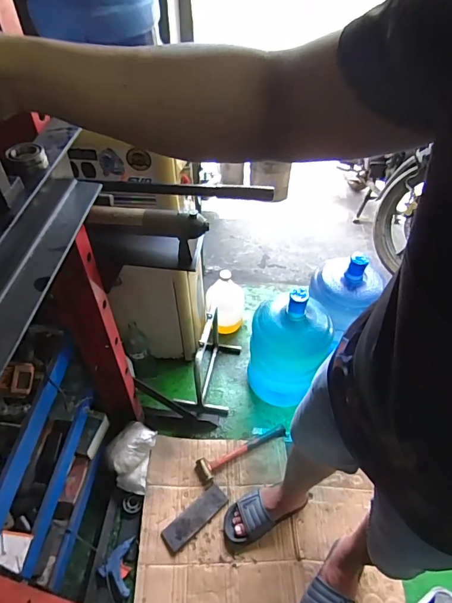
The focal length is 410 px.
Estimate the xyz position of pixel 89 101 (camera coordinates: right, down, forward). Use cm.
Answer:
(-12.7, -18.5, 37.9)

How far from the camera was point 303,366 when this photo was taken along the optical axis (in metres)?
1.271

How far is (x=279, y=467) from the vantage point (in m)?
1.327

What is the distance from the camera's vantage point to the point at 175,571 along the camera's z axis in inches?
44.75

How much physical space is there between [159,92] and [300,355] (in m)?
0.997

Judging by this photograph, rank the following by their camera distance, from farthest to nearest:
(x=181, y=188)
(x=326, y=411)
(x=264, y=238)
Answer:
1. (x=264, y=238)
2. (x=181, y=188)
3. (x=326, y=411)

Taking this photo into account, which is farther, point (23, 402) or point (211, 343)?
point (211, 343)

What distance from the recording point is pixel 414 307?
12.74 inches

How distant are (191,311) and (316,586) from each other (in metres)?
0.913

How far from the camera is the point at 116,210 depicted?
0.825 m

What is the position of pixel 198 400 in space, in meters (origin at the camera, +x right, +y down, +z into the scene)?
(-0.098, 0.357, 1.474)

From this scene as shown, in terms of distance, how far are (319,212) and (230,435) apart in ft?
4.872

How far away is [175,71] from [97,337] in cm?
85.8

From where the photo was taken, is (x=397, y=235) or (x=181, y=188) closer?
(x=181, y=188)

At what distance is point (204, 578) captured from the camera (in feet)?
3.710

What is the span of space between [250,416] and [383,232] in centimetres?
103.1

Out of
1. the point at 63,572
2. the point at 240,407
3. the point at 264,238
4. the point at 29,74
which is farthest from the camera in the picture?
the point at 264,238

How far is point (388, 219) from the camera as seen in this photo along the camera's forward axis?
5.966 feet

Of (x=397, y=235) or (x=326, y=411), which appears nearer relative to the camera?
(x=326, y=411)

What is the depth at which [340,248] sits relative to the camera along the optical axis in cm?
226.6

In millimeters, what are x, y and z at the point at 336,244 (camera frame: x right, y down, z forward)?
(613, -317, 2256)

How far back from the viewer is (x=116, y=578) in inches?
44.29

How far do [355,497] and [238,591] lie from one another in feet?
1.439
